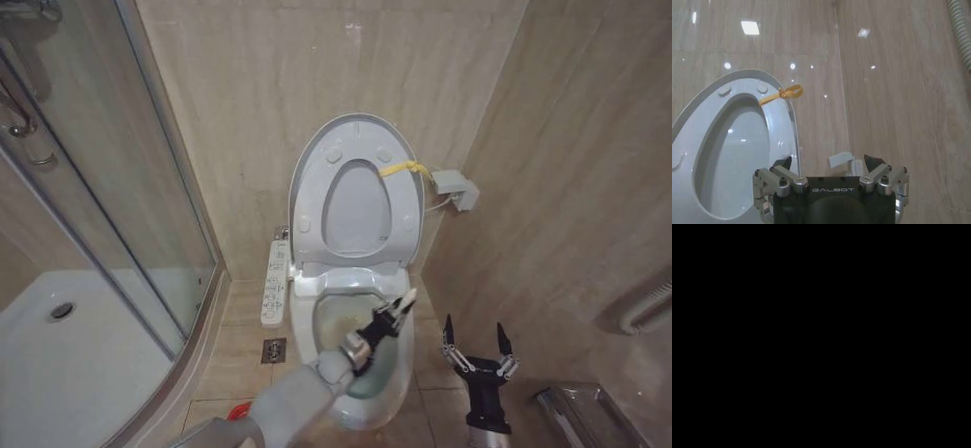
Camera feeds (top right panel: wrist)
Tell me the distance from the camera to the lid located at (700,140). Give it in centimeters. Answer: 45.6
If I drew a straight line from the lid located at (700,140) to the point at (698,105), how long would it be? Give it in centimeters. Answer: 11.9
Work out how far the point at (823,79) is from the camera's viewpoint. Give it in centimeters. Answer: 80.7
